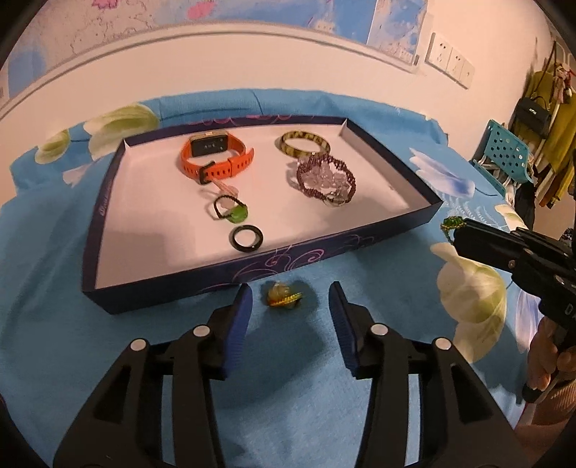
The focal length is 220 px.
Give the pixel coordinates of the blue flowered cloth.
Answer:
(54, 288)

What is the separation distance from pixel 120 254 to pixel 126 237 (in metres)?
0.016

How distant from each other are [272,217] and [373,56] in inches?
14.65

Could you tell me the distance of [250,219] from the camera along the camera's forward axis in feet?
0.552

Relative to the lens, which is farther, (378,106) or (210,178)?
(378,106)

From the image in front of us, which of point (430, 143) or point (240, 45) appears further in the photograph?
point (430, 143)

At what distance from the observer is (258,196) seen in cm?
18.6

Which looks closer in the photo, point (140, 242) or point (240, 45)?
point (140, 242)

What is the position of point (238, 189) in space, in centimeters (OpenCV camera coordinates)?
(-4.5, -3.8, 18.9)

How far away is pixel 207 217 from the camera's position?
0.162 meters

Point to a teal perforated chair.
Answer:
(507, 155)

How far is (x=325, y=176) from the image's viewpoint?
0.662 feet

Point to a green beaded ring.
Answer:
[453,224]

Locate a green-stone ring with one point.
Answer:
(232, 211)

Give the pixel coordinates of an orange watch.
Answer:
[216, 158]

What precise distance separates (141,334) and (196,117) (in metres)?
0.278

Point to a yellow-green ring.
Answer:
[284, 295]

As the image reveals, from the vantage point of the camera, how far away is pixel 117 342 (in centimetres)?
9.0

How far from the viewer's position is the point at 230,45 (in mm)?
219

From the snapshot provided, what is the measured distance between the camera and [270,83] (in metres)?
0.287

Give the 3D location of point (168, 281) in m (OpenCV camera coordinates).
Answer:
(-0.062, 0.025, 0.099)

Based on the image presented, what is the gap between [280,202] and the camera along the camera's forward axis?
186 mm

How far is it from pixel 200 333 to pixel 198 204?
0.397 ft
